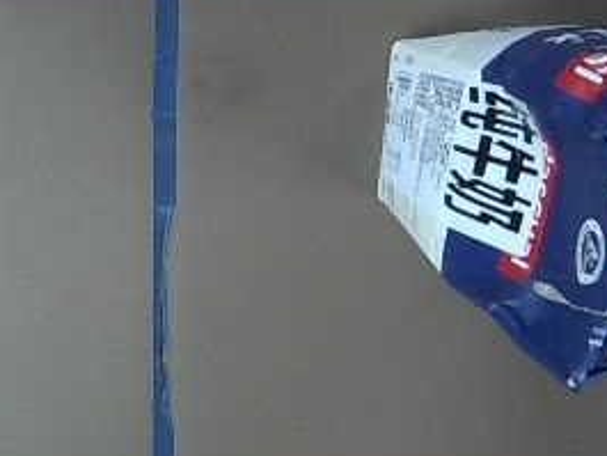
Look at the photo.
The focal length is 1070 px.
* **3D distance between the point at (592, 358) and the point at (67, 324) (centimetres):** 25.9
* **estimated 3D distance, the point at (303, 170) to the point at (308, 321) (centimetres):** 6.9
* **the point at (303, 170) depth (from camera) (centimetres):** 46.7
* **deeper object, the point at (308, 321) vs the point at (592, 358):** point at (308, 321)
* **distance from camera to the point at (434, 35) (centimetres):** 45.7
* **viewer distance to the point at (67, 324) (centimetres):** 47.4
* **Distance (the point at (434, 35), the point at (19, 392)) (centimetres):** 24.2
